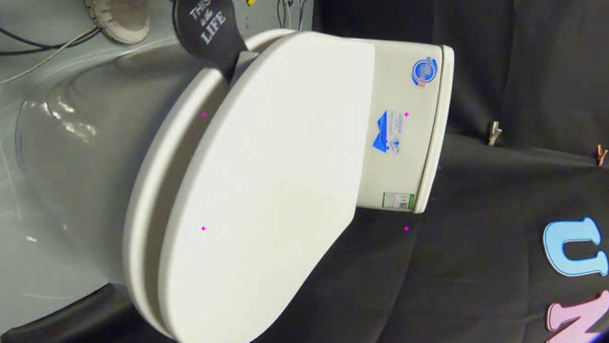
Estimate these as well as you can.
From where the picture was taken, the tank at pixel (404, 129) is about 551 mm away.
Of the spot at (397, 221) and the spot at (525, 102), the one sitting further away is the spot at (525, 102).
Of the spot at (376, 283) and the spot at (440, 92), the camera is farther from the spot at (376, 283).
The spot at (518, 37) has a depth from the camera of 1023 mm.
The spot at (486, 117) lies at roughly 1291 mm from the camera.
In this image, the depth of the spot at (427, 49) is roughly 467 mm.
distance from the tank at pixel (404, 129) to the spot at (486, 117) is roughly 1044 mm
